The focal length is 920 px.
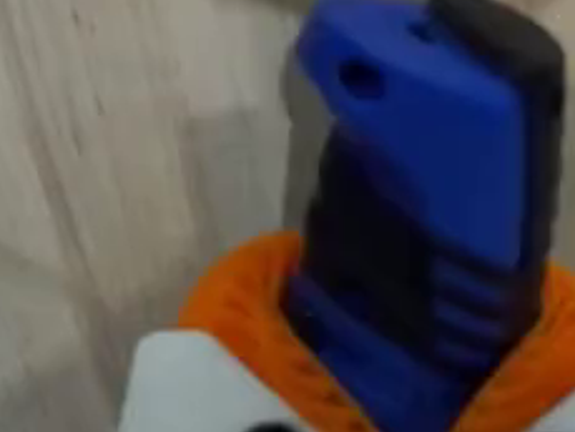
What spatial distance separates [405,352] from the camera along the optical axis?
0.17 meters

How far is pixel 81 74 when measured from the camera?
0.848 feet

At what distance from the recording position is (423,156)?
0.508ft

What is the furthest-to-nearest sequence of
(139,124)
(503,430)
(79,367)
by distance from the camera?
(79,367) > (139,124) > (503,430)

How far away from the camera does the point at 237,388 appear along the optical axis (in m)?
0.15

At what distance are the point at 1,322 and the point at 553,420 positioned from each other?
20.6 cm

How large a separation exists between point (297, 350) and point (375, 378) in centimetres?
1.7

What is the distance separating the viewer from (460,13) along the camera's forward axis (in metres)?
0.16

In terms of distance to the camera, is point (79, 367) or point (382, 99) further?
point (79, 367)

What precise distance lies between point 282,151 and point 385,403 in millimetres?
117

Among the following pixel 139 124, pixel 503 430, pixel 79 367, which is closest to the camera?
pixel 503 430

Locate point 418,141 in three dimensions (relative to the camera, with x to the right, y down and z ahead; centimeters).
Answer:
(2.2, -1.3, 15.4)

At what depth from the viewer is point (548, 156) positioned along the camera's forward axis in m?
0.16

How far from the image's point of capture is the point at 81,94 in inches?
10.30

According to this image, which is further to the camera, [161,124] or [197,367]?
[161,124]

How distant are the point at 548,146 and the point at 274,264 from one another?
57 mm

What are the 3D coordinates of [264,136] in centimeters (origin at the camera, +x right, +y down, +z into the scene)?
(-0.6, -2.3, 27.0)

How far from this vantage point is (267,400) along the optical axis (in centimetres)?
14.7

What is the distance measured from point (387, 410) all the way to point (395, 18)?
0.07m

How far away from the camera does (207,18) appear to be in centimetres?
25.2

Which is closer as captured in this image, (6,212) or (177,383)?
(177,383)

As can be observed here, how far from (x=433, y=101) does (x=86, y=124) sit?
14.2 centimetres

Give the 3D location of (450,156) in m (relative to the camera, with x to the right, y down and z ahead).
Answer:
(0.028, -0.010, 0.154)
